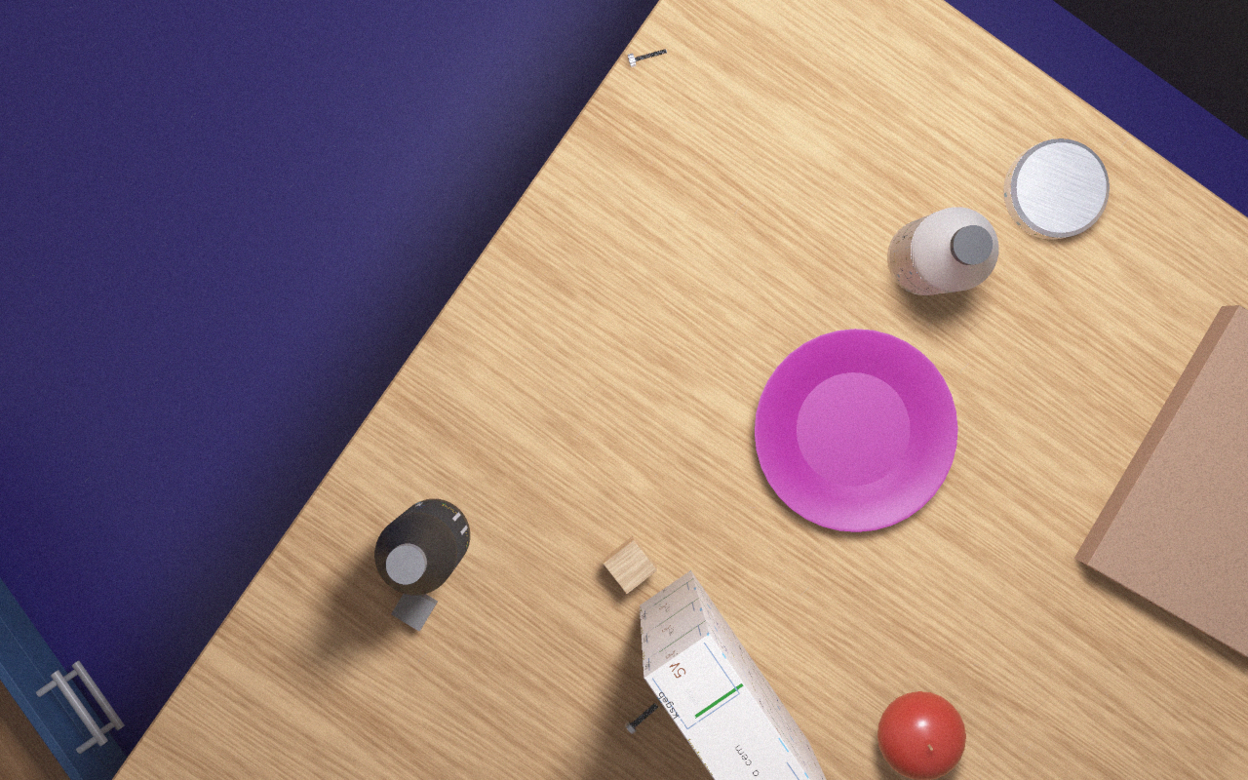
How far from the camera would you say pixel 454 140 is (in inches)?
82.24

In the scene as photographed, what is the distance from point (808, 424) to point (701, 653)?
1.154 feet

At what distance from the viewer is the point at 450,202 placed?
209.2 centimetres

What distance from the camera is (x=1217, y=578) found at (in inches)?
54.50

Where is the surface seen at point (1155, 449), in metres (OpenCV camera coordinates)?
(0.456, 0.051, 1.381)

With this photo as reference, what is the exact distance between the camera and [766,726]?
1.123 meters

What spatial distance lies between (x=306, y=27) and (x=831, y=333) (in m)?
0.998

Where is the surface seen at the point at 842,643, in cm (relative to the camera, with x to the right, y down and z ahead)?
(19.4, 22.4, 142.9)

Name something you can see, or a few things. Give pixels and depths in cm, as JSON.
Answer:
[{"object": "bottle", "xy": [422, 546], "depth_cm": 126.3}, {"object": "plate", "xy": [856, 430], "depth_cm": 141.9}]

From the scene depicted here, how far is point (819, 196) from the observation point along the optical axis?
141.6 cm

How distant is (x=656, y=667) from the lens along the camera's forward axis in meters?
1.129

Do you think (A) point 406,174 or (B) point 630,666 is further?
(A) point 406,174

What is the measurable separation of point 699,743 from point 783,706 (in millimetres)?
302

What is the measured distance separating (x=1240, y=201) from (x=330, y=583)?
1320 mm

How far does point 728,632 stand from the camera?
4.452 feet

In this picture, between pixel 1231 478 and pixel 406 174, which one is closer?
pixel 1231 478

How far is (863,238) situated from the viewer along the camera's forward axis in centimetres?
141.7
